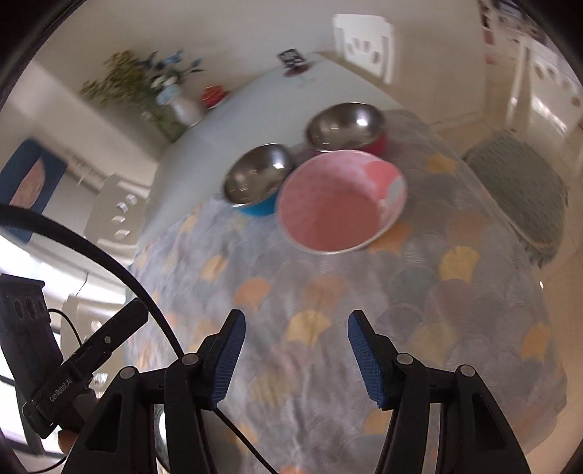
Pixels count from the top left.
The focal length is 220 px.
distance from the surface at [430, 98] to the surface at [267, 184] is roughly 127.0 centimeters
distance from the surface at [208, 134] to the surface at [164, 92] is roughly 30.6 centimeters
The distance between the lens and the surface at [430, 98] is 86.3 centimeters.
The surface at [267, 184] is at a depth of 34.1 centimeters.
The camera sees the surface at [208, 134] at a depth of 62.4 centimeters.
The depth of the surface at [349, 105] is 28.1 centimeters.
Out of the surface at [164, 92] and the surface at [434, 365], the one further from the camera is the surface at [164, 92].
